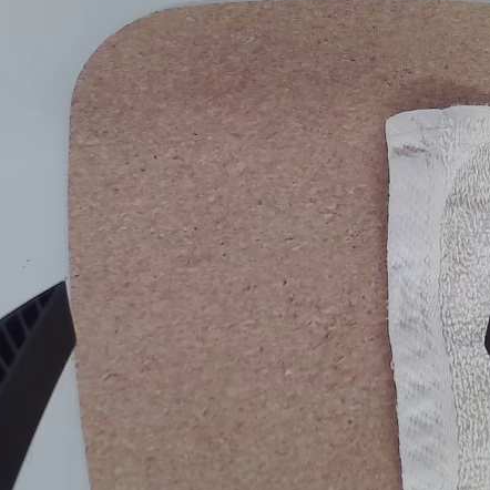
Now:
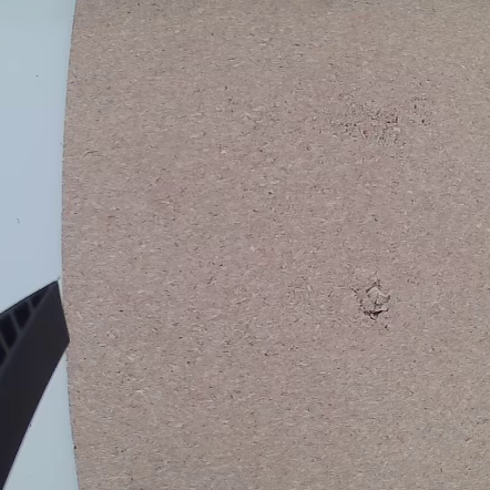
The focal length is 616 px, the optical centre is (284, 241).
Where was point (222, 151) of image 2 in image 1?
[286, 369]
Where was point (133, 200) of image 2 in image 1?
[177, 435]
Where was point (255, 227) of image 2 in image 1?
[334, 461]
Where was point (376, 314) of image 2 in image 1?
out of view
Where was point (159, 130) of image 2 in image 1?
[201, 343]
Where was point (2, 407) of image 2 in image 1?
on the gripper
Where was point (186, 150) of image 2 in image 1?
[240, 370]
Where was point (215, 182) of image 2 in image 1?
[280, 410]
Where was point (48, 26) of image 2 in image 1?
[35, 186]
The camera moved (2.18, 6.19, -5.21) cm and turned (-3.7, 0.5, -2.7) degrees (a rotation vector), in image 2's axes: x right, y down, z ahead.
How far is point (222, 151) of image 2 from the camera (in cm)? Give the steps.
Same point in image 1: (286, 369)
Lens distortion: small
Corrected for the turn = (286, 369) rotated by (3.7, -0.5, 2.7) degrees = (276, 328)
Parallax in y = 328 - 151 = 177 px
Pixels from centre = 328 - 241 = 87 px
Depth = (focal length × move down - pixels from centre × move ahead) / parallax = (616 × 6.19 - 87 × (-5.21)) / 177 = (3813.04 - (-453.27)) / 177 = 4266.31 / 177 = 24.1 cm
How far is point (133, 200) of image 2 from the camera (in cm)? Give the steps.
Same point in image 1: (177, 435)
Lens distortion: too large to triangulate
Estimated depth ≈ 23.1 cm
